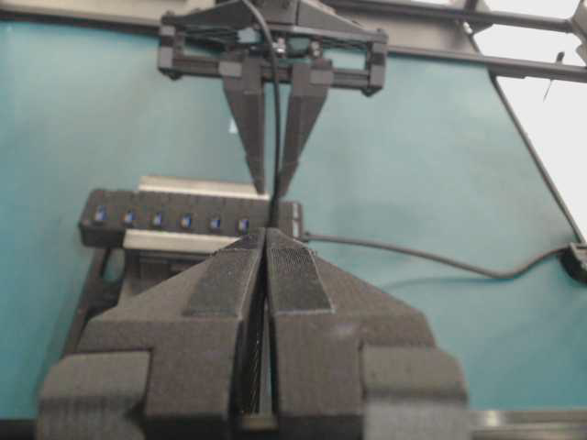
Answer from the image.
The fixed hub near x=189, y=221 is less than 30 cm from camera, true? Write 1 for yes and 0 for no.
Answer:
0
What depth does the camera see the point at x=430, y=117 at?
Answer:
Roughly 69.2 cm.
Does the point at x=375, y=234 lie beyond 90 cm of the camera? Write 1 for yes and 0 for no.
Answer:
0
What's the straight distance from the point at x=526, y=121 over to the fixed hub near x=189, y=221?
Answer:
Roughly 48.0 cm.
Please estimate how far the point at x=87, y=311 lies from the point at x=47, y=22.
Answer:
Roughly 50.1 cm.
